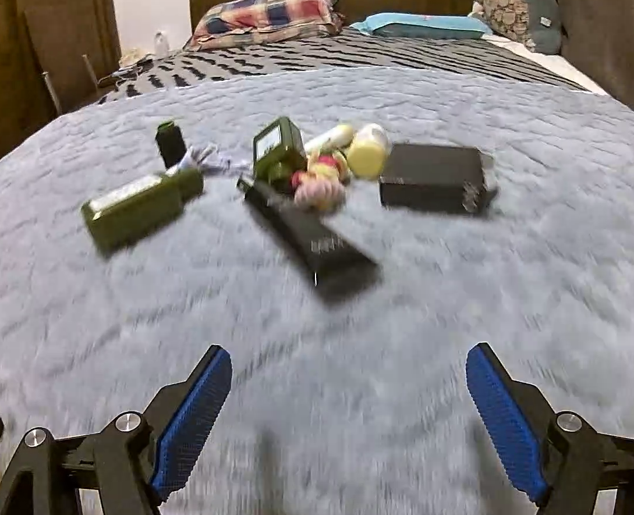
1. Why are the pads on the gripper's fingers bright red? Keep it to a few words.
They're blue, not red.
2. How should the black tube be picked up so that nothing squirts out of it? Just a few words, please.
Grip it gently, without squeezing hard.
3. Please tell me the depth of the point at (314, 81) as seen from the camera. Measure in centimetres.
58 cm
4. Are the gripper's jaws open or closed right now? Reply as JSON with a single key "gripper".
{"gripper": "open"}
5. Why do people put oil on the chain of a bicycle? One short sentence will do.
Oil reduces friction and helps keep the chain from rusting.
